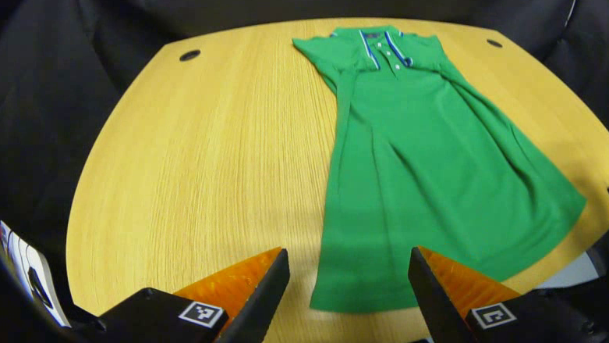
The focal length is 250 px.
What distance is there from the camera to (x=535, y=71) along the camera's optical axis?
0.37m

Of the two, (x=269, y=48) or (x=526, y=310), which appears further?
(x=269, y=48)

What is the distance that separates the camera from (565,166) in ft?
0.70

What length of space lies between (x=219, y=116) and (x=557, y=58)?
1160 millimetres

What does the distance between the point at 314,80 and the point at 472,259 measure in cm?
35.1

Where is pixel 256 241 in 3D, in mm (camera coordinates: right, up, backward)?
(-47, -73, -221)

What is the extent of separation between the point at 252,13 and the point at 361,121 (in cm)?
50.7

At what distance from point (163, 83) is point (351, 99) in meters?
0.39

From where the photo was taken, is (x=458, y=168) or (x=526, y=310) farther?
(x=458, y=168)

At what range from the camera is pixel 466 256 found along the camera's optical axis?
0.18m

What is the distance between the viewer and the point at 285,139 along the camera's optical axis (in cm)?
29.7

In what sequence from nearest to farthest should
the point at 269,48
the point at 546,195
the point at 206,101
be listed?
the point at 546,195 → the point at 206,101 → the point at 269,48

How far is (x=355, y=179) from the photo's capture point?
250 mm

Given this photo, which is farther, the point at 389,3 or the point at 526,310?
the point at 389,3

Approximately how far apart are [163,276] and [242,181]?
0.15 metres

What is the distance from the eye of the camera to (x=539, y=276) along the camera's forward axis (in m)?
0.15

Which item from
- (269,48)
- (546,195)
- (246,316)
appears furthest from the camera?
(269,48)

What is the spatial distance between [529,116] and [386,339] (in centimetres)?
42.5

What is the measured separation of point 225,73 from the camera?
1.374ft

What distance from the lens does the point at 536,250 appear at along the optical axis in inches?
6.48

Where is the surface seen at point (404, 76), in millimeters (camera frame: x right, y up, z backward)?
(159, 177, -359)

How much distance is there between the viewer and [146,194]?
26.5cm

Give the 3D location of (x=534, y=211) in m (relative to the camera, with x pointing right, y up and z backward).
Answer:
(0.254, -0.060, -0.190)
